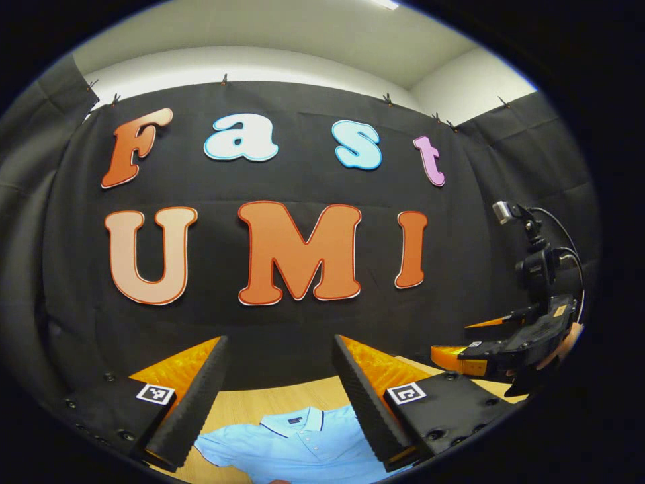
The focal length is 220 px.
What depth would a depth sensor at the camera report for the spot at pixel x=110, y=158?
Maybe 40.5 centimeters.
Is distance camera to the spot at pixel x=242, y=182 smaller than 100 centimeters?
Yes
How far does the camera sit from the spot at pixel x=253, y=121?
Depth: 59.6 centimeters.
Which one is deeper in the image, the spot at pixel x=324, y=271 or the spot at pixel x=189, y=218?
The spot at pixel x=324, y=271 is more distant.
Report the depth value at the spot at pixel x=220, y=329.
I'd say 50.7 centimeters.
